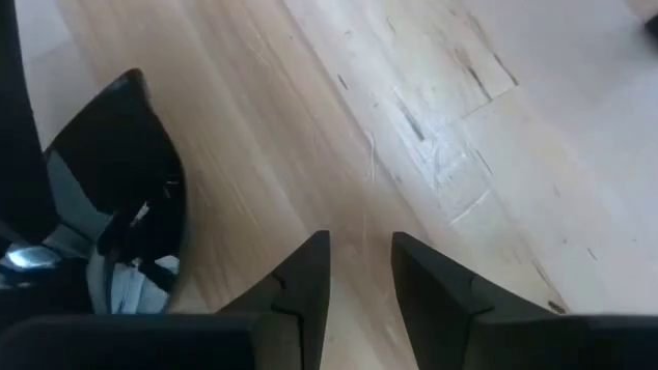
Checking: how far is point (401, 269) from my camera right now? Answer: Looks like 94 millimeters.
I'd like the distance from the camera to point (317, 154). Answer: Depth: 119 millimeters.
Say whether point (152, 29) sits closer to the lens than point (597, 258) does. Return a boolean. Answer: false
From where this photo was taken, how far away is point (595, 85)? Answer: Estimated at 113 millimeters.
